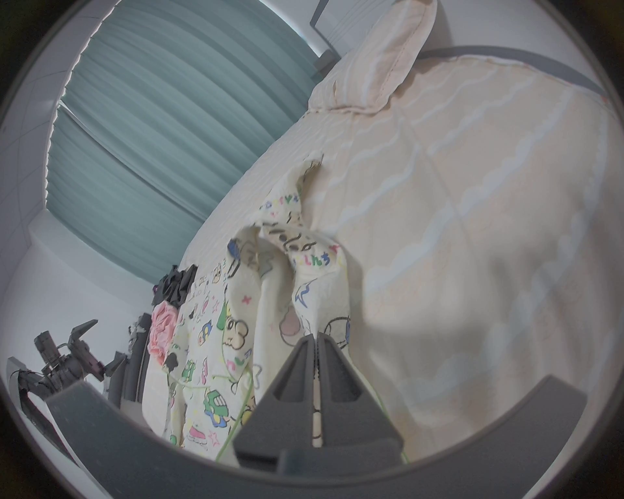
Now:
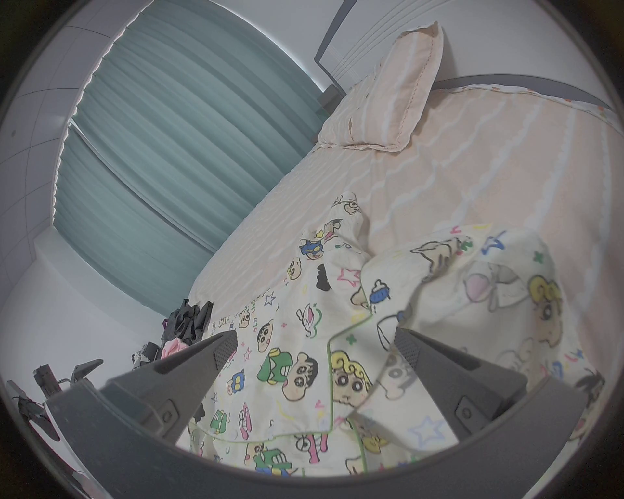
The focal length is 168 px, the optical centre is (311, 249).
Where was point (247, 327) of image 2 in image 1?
[218, 282]
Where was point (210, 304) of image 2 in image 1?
[194, 267]
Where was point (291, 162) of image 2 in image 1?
[282, 128]
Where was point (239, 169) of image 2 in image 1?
[230, 135]
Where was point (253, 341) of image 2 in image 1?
[221, 294]
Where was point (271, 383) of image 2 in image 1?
[225, 332]
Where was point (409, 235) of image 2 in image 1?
[359, 188]
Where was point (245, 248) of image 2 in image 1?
[230, 213]
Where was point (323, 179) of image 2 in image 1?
[303, 142]
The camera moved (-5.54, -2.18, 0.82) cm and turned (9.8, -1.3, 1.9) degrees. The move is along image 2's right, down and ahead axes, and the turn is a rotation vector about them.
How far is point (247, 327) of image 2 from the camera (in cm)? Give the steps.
Match in image 1: (218, 282)
Lens distortion: too large to triangulate
Estimated depth ≈ 28.0 cm
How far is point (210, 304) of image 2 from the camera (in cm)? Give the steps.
Match in image 1: (194, 267)
Lens distortion: too large to triangulate
Estimated depth ≈ 52.4 cm
